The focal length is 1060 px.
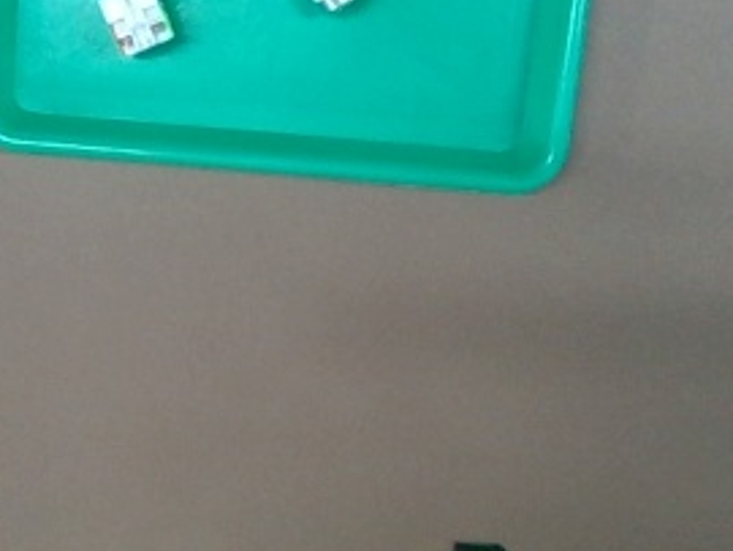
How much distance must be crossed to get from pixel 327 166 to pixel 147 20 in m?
0.129

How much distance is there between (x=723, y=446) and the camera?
688 millimetres

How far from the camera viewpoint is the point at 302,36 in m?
0.597

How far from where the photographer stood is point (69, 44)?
1.920 ft

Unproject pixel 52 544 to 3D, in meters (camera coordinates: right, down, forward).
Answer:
(-0.201, 0.173, 0.664)

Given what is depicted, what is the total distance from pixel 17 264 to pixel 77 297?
0.135 ft

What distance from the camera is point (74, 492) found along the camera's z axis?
0.656 metres

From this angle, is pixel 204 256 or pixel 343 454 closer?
pixel 204 256

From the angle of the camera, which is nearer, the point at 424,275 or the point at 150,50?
the point at 150,50

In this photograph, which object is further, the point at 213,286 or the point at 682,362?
the point at 682,362

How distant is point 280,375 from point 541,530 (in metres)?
0.192

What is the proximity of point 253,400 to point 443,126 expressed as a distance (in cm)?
20.2

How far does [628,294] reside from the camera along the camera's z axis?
65.6 centimetres

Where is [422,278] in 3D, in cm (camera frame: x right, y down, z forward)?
(3.1, 0.1, 64.1)

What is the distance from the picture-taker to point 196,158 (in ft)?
1.926

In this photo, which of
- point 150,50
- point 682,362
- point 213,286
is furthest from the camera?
point 682,362

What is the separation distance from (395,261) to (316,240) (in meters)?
0.049

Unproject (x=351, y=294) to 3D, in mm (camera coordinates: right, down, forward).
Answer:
(-11, 11, 640)

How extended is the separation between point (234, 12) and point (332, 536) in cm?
33.1

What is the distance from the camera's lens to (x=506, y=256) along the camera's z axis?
25.31 inches

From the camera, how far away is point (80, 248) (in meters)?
0.616

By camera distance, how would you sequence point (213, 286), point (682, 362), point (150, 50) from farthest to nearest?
point (682, 362) → point (213, 286) → point (150, 50)

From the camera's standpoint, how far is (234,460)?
660 mm
